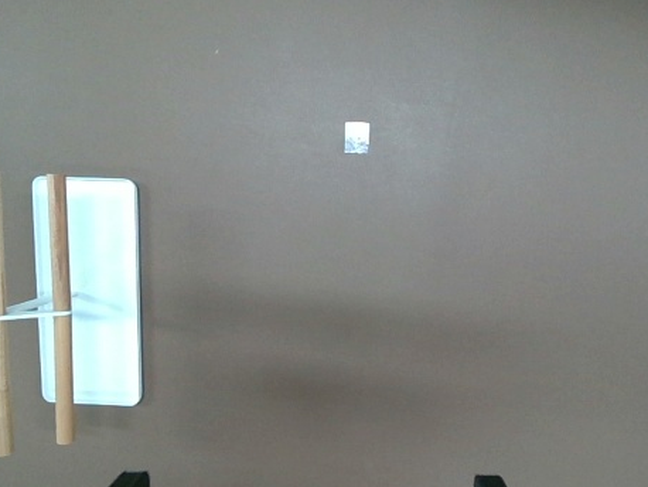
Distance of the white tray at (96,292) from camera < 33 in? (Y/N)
Y

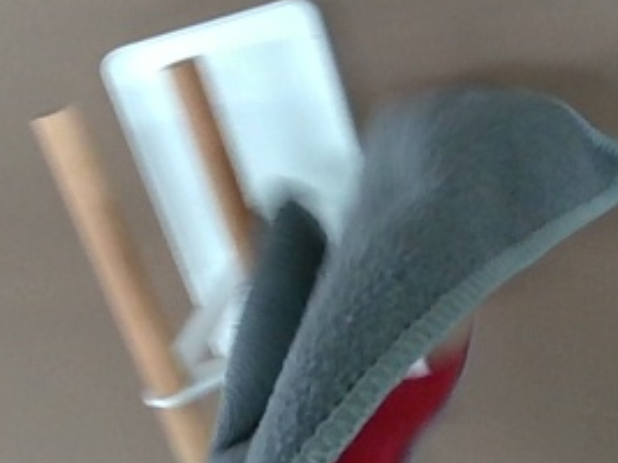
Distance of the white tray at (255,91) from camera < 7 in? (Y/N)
N

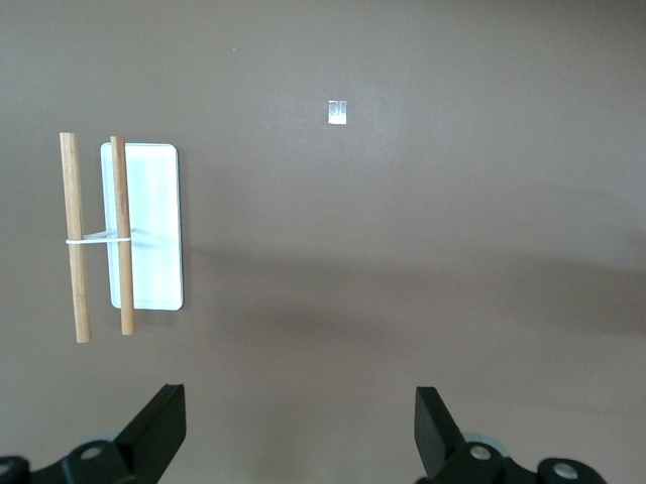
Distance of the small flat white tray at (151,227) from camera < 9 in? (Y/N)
N

